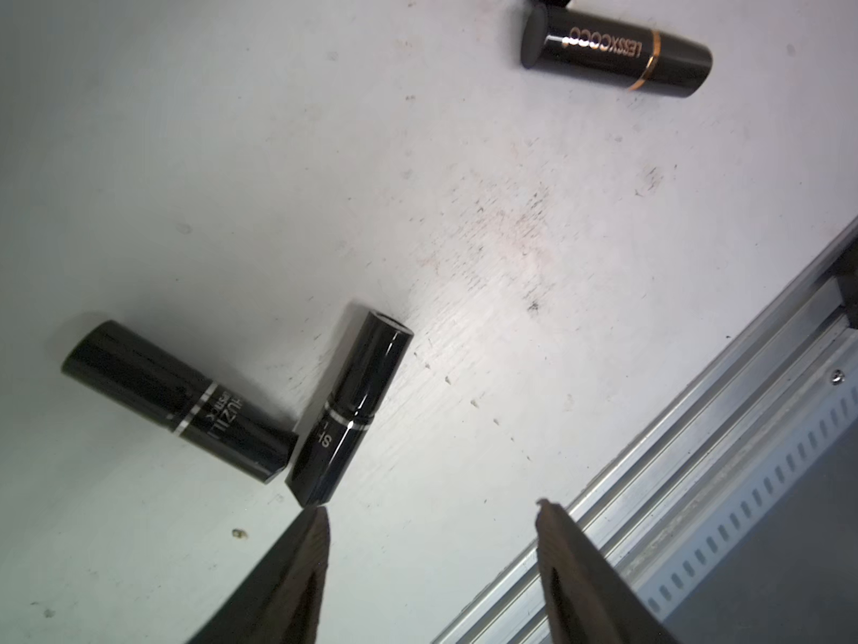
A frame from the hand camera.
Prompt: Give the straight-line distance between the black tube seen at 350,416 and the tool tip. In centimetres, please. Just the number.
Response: 5.6

